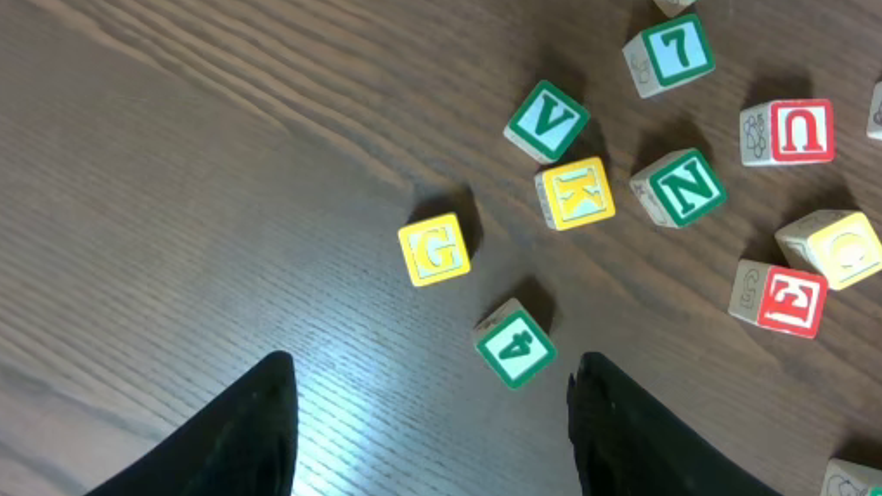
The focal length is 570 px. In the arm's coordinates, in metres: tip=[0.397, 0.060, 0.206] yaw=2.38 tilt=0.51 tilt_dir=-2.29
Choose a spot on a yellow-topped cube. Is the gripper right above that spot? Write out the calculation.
Yellow-topped cube: at (434, 247)
Going straight down, the gripper lands at: (435, 273)
Gap right in the image ≈ -0.001 m
Gap up in the image ≈ 0.013 m
Image right, in the arm's axes = (cos(yaw), sin(yaw)) = (cos(2.38), sin(2.38)) = (-0.724, 0.690)
Image up, in the arm's axes = (-sin(yaw), cos(yaw)) = (-0.690, -0.724)
Move = gap right × image right + gap up × image up = -0.001 × (-0.724, 0.690) + 0.013 × (-0.690, -0.724) = (-0.008, -0.010) m
Goal = tip + move = (0.397, 0.060) + (-0.008, -0.010) = (0.389, 0.050) m
Length of the move = √((-0.008)² + (-0.010)²) = 0.013 m
Lined up (within 0.02 m)? 0.013 < 0.02, so yes
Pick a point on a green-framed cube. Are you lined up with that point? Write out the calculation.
Green-framed cube: at (550, 118)
Going straight down, the gripper lands at: (435, 273)
Gap right in the image ≈ 0.056 m
Gap up in the image ≈ 0.076 m
Image right, in the arm's axes = (cos(yaw), sin(yaw)) = (cos(2.38), sin(2.38)) = (-0.724, 0.690)
Image up, in the arm's axes = (-sin(yaw), cos(yaw)) = (-0.690, -0.724)
Move = gap right × image right + gap up × image up = 0.056 × (-0.724, 0.690) + 0.076 × (-0.690, -0.724) = (-0.093, -0.016) m
Goal = tip + move = (0.397, 0.060) + (-0.093, -0.016) = (0.304, 0.044) m
Length of the move = √((-0.093)² + (-0.016)²) = 0.094 m
Lined up (within 0.02 m)? 0.094 ≥ 0.02, so no
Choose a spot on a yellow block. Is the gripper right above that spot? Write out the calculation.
Yellow block: at (846, 247)
Going straight down, the gripper lands at: (435, 273)
Gap right in the image ≈ 0.198 m
Gap up in the image ≈ 0.014 m
Image right, in the arm's axes = (cos(yaw), sin(yaw)) = (cos(2.38), sin(2.38)) = (-0.724, 0.690)
Image up, in the arm's axes = (-sin(yaw), cos(yaw)) = (-0.690, -0.724)
Move = gap right × image right + gap up × image up = 0.198 × (-0.724, 0.690) + 0.014 × (-0.690, -0.724) = (-0.153, 0.126) m
Goal = tip + move = (0.397, 0.060) + (-0.153, 0.126) = (0.244, 0.186) m
Length of the move = √((-0.153)² + 0.126²) = 0.198 m
Lined up (within 0.02 m)? 0.198 ≥ 0.02, so no
